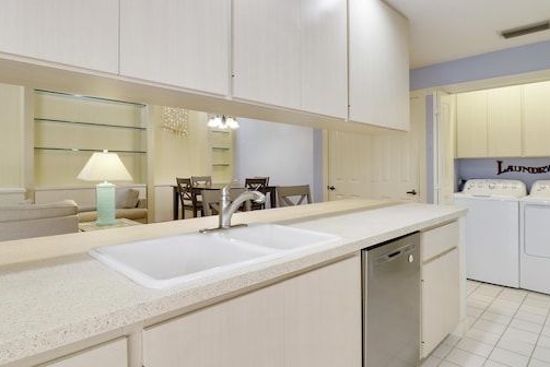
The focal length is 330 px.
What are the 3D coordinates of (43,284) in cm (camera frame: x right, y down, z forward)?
(-60, 26, 89)

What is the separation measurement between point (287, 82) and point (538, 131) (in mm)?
3271

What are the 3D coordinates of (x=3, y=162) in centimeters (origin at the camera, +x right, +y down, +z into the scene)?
(-351, -28, 442)

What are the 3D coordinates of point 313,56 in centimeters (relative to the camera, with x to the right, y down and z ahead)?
(21, -69, 181)

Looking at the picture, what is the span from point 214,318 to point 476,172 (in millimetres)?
4192

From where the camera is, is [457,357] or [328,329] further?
[457,357]

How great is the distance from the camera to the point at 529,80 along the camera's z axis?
301cm

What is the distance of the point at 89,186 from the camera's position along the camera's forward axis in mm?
5014

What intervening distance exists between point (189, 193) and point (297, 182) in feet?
5.48

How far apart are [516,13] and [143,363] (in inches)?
126

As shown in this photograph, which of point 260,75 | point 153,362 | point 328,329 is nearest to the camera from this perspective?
point 153,362

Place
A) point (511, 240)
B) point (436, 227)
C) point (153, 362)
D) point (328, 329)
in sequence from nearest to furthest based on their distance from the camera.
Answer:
point (153, 362), point (328, 329), point (436, 227), point (511, 240)

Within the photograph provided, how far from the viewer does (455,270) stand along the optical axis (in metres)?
2.27

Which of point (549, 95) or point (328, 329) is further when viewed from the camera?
point (549, 95)

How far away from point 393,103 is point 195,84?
5.51 ft

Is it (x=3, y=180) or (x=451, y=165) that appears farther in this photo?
(x=3, y=180)

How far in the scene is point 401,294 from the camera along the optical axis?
169 cm

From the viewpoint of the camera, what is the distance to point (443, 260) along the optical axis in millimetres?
2106

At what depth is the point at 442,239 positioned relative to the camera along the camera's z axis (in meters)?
2.09

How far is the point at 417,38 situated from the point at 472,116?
1.53 m

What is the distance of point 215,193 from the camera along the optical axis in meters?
3.46

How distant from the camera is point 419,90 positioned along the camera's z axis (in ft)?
12.1

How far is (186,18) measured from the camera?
1.28 m
